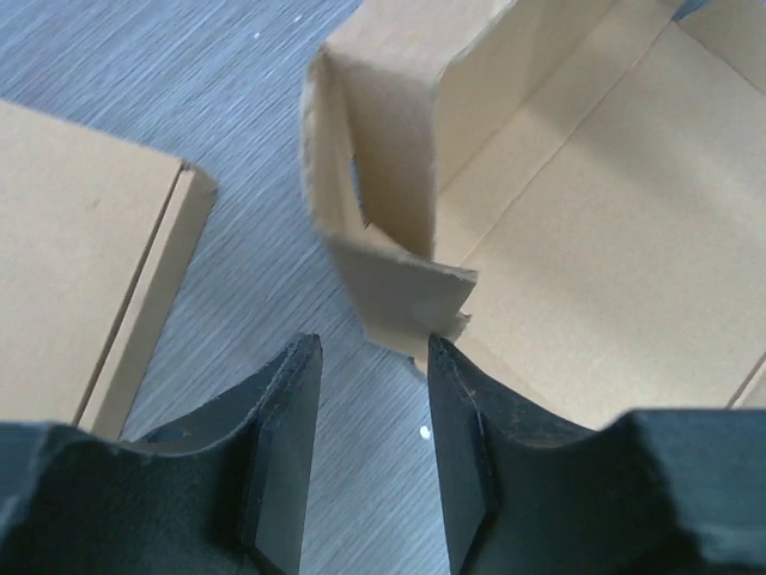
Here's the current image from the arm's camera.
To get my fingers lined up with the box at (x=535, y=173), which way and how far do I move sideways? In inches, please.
3.0 inches to the right
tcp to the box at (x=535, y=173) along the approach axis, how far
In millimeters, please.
102 millimeters
